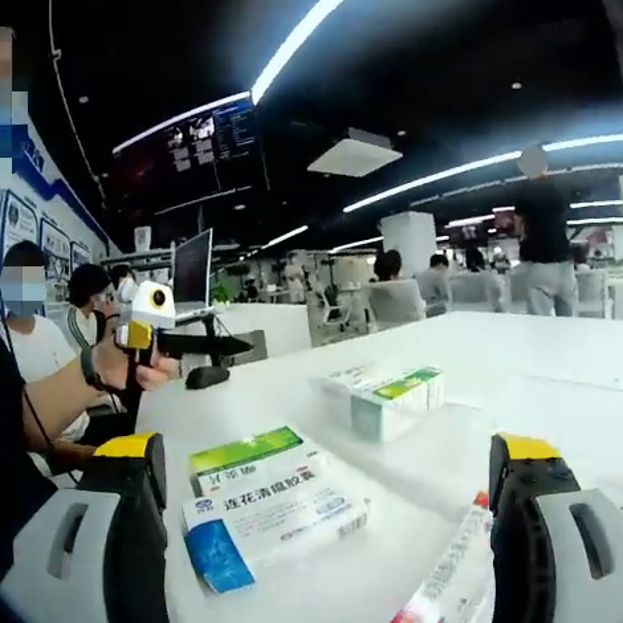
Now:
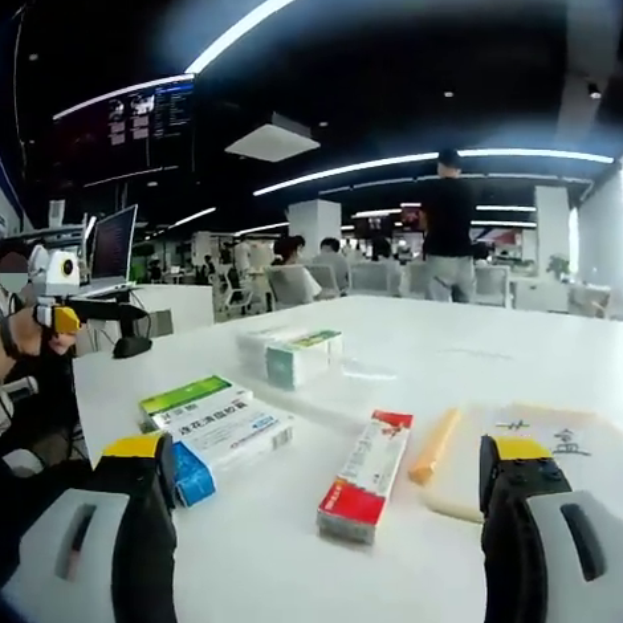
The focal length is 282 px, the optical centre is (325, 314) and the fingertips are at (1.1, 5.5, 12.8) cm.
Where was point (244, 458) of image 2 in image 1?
[296, 554]
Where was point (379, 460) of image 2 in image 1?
[471, 575]
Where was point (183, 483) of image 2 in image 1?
[212, 575]
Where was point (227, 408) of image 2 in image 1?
[289, 479]
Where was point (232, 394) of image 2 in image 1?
[301, 456]
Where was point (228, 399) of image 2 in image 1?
[294, 464]
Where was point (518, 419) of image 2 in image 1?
out of view
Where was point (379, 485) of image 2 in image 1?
[463, 616]
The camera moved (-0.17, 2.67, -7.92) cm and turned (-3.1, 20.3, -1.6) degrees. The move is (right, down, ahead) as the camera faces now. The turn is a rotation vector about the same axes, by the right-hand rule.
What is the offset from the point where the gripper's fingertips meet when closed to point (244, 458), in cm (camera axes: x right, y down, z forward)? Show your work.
Match in image 1: (296, 554)
Lens distortion: too large to triangulate
Depth: about 20.5 cm
Right of the camera: about -6.8 cm
Down from the camera: about 12.1 cm
Offset = (right, down, depth) - fingertips = (-6.8, 12.1, 20.5) - (1.1, 5.5, 12.8) = (-7.9, 6.6, 7.7) cm
Between the fingers? no
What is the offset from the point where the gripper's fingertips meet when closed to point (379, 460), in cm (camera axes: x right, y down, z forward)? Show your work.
Match in image 1: (471, 575)
Lens distortion: too large to triangulate
Depth: about 19.6 cm
Right of the camera: about 4.2 cm
Down from the camera: about 11.5 cm
Offset = (right, down, depth) - fingertips = (4.2, 11.5, 19.6) - (1.1, 5.5, 12.8) = (3.1, 6.0, 6.8) cm
Between the fingers? no
